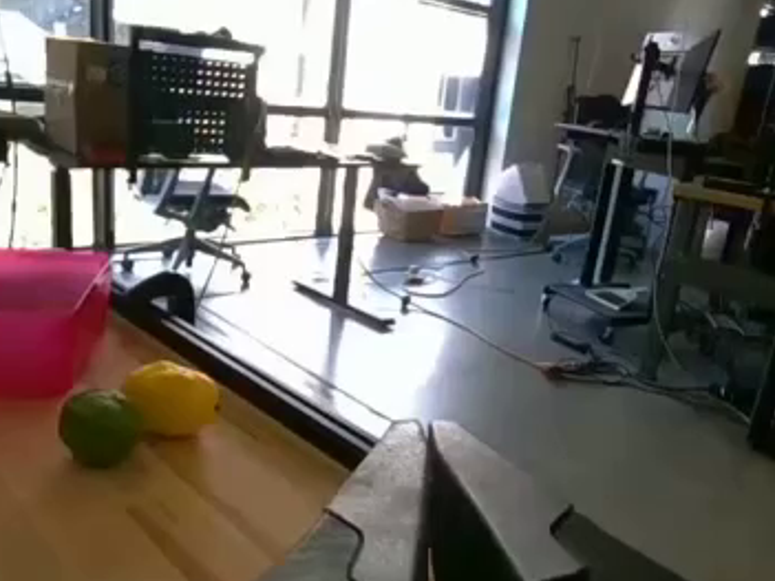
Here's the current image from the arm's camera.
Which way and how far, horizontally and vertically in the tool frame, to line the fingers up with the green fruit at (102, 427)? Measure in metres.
left 0.172 m, down 0.152 m
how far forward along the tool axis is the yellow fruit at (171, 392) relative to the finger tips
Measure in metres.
~0.331 m
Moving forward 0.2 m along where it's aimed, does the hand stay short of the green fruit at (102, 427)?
yes
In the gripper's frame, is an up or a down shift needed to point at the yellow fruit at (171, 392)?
down
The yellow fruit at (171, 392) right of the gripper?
no
